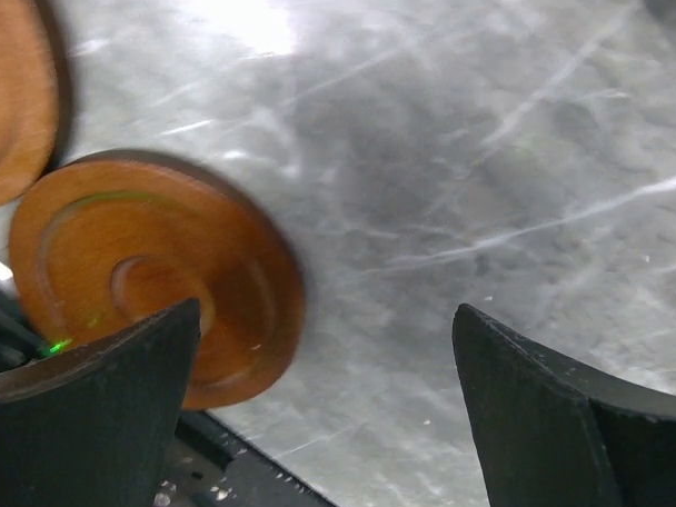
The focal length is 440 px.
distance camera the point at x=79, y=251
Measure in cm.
15.4 cm

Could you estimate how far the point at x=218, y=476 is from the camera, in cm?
21.9 cm

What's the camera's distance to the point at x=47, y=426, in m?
0.074 m

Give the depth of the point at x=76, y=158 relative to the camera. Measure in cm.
14.6 cm

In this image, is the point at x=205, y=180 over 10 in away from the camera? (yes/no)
no

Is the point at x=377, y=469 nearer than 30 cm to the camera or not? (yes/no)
yes

